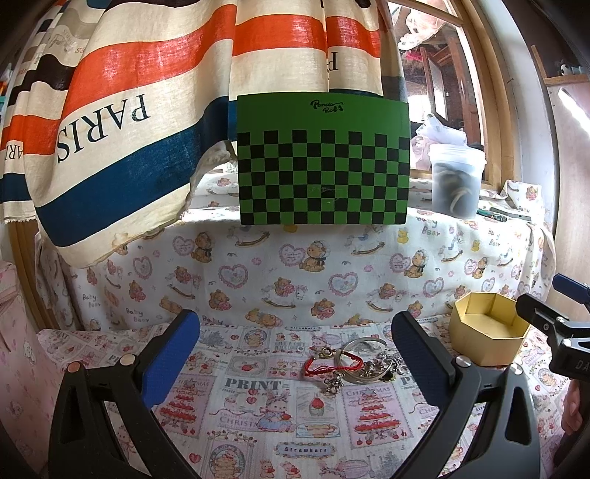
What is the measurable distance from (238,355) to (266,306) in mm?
71

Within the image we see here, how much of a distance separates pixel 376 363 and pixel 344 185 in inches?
7.46

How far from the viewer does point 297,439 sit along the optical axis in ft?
0.421

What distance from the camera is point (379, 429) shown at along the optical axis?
0.131 meters

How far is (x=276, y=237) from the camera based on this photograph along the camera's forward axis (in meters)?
0.247

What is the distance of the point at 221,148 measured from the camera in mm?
195

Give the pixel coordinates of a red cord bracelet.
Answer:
(332, 363)

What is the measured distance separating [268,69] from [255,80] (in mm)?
25

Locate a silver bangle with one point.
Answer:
[363,345]

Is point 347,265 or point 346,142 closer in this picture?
point 346,142

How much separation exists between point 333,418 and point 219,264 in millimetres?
204

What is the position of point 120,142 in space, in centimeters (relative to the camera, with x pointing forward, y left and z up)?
(17.1, 18.6, 11.2)

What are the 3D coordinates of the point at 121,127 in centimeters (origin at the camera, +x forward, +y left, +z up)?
(16.6, 18.6, 12.9)

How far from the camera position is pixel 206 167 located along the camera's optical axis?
19.7 centimetres

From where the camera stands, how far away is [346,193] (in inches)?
8.26

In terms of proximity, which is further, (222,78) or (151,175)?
(151,175)

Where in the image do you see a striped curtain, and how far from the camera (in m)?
(129, 111), 0.167 m

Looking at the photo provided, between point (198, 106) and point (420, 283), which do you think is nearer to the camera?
point (198, 106)

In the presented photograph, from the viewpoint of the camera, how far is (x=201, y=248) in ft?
0.830

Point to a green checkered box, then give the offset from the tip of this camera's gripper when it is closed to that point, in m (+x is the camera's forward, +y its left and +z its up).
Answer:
(323, 164), offset (0.070, -0.028, 0.111)

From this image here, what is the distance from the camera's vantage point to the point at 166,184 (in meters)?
0.224
